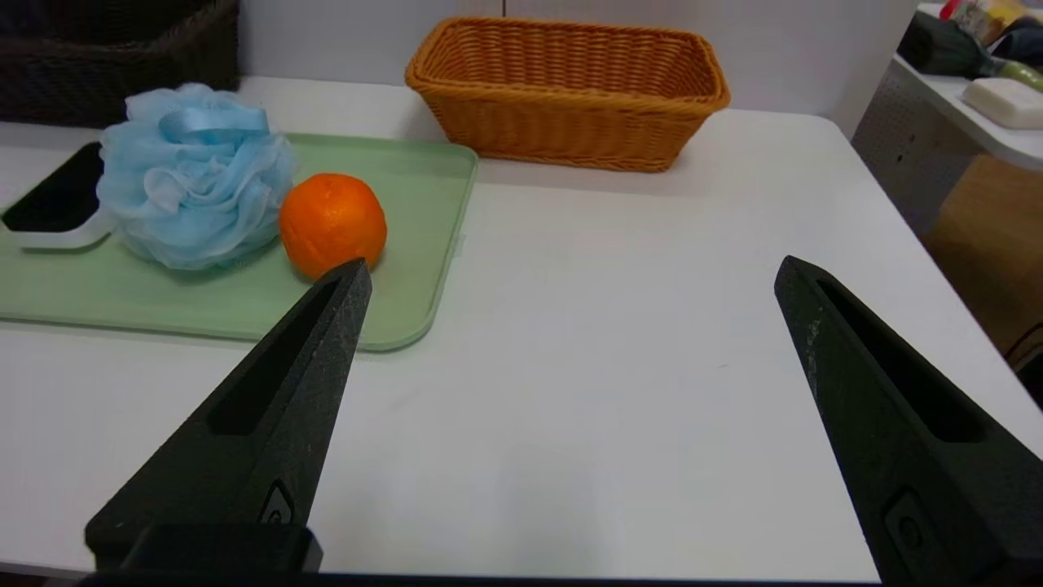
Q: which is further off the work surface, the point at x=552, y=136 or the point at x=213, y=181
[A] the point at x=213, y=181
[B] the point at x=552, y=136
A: A
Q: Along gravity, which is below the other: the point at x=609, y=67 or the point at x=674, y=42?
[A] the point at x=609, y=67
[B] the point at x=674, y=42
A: A
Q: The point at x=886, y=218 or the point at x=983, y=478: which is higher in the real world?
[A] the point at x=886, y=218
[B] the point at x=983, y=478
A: B
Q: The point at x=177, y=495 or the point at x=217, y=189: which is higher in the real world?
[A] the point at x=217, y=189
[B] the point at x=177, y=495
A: B
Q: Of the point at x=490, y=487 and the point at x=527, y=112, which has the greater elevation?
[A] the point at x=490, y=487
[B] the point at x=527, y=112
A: B
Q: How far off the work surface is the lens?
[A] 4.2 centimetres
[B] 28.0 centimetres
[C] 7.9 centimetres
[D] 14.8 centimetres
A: B
